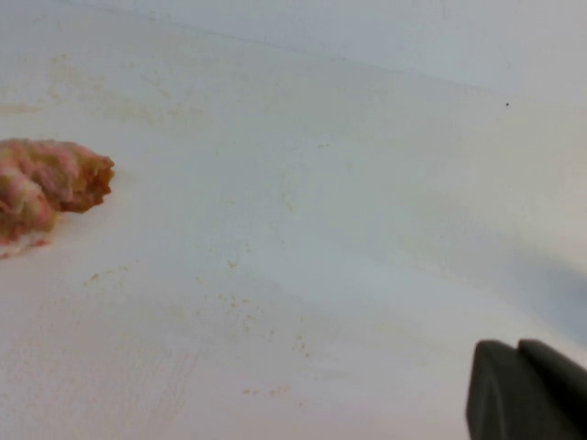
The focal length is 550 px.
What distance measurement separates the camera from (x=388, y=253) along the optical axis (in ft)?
1.05

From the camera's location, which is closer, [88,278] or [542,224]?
[88,278]

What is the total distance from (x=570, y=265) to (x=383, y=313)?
0.13m

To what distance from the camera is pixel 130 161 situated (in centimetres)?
35.0

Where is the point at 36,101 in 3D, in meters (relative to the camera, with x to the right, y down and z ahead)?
(-0.173, -0.087, 0.388)

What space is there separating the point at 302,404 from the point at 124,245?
0.13 metres

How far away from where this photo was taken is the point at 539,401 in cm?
8.7

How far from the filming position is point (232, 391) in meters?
0.24

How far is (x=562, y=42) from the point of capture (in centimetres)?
46.8

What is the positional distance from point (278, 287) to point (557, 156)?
10.43 inches

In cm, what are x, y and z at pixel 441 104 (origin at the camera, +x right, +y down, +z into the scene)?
(13.0, -10.3, 46.6)

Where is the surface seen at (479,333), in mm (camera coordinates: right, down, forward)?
(98, 54, 284)

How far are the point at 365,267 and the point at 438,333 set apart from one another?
5.3 centimetres

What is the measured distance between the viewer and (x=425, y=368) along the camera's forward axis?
0.864ft

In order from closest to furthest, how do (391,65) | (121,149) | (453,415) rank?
1. (453,415)
2. (121,149)
3. (391,65)

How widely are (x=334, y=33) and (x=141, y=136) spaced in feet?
0.71

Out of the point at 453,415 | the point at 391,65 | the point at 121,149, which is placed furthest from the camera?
the point at 391,65

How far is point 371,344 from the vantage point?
0.27 meters

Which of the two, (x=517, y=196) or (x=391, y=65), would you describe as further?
(x=391, y=65)

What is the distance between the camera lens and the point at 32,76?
1.347 feet

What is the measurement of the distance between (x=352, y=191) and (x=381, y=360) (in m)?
0.13

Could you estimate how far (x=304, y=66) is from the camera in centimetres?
48.2
